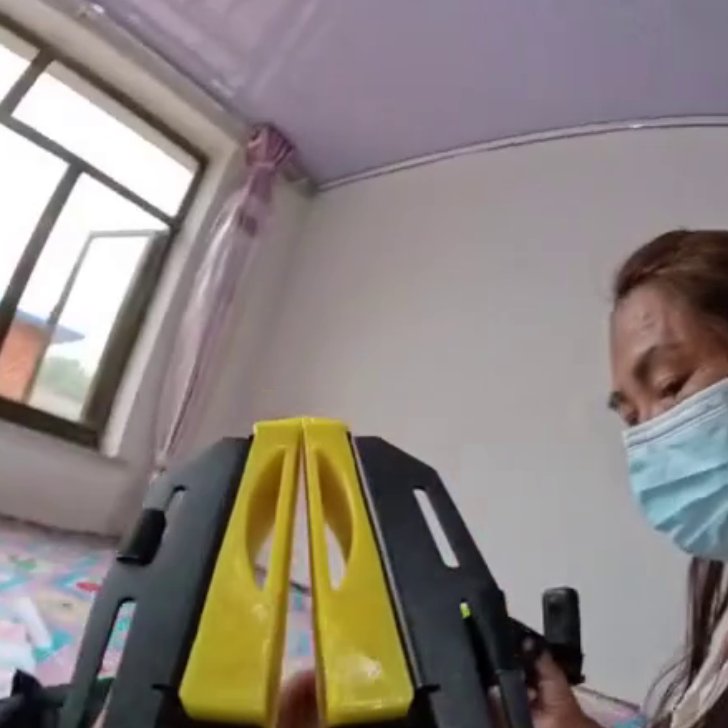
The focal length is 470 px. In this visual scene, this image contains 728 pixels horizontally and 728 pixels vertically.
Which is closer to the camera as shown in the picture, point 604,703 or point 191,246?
point 604,703

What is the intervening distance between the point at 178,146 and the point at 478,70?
173.1 centimetres

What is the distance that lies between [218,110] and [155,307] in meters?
1.288

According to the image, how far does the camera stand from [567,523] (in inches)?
58.47

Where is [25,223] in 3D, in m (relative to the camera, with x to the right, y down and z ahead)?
(-1.595, -0.743, 1.845)

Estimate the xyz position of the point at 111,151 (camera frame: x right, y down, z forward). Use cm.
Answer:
(-132.8, -121.0, 220.4)

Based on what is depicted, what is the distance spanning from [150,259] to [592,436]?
231.3 cm

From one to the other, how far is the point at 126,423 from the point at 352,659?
2.332 metres

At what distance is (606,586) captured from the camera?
4.338 feet

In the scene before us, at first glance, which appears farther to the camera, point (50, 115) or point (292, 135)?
point (292, 135)

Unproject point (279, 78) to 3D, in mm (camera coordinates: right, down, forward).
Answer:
(-421, -1594, 2333)

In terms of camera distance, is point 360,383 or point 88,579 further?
point 360,383

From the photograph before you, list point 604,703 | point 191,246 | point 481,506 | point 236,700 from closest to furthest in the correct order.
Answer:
point 236,700 < point 604,703 < point 481,506 < point 191,246

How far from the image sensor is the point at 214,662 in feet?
0.194

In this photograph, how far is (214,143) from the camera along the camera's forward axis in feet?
8.753

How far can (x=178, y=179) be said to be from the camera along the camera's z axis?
2.550 m

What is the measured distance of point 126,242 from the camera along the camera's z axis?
232.1 cm

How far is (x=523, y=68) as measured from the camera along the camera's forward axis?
194.2cm

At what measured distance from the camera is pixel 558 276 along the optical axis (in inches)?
75.49

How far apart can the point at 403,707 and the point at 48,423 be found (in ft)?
7.882

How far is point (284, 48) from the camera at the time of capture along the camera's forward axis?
6.996ft

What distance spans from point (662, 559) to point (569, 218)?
146.2 centimetres

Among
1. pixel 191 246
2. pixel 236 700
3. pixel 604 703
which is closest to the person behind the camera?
pixel 236 700
